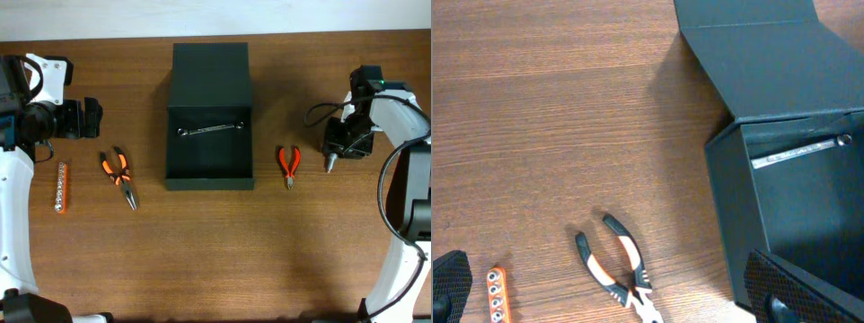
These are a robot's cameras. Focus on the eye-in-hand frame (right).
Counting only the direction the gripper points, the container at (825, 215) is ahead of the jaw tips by 21 centimetres.
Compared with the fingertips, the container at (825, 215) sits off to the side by 26 centimetres right.
